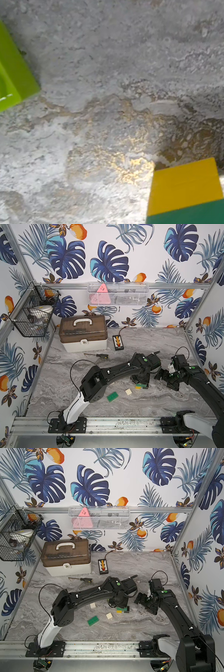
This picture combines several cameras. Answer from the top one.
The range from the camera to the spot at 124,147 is 15.4 centimeters.
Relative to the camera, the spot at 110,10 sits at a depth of 14.1 centimeters.
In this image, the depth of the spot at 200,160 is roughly 14.2 centimeters.
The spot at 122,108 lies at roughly 15.0 centimeters from the camera.
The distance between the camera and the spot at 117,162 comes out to 15.7 centimeters.
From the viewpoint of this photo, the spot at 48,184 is 16.9 centimeters away.
